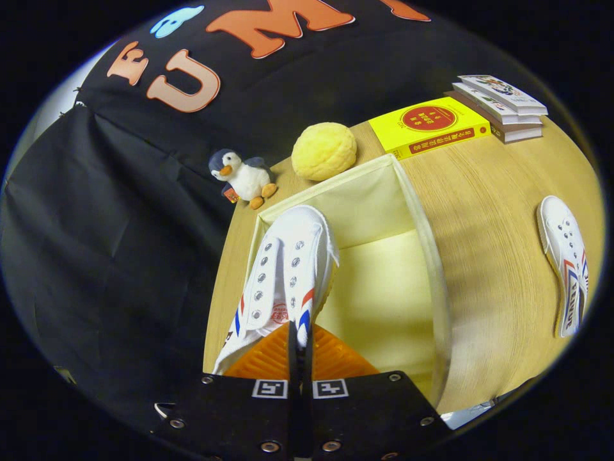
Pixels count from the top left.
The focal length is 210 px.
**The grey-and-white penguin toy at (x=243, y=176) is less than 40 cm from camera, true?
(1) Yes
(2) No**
(2) No

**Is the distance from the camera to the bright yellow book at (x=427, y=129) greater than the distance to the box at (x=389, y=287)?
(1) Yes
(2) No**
(1) Yes

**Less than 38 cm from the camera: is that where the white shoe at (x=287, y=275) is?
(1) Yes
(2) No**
(1) Yes

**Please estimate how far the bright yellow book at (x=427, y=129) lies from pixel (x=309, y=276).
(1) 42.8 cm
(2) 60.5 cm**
(1) 42.8 cm

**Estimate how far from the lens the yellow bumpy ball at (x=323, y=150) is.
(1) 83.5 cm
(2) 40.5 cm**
(2) 40.5 cm

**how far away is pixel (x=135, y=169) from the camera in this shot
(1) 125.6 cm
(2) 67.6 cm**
(2) 67.6 cm

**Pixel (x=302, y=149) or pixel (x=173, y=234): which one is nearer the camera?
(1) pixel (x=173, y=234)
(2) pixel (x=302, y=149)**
(2) pixel (x=302, y=149)

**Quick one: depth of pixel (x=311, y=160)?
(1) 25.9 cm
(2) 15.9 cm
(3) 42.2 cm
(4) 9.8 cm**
(3) 42.2 cm

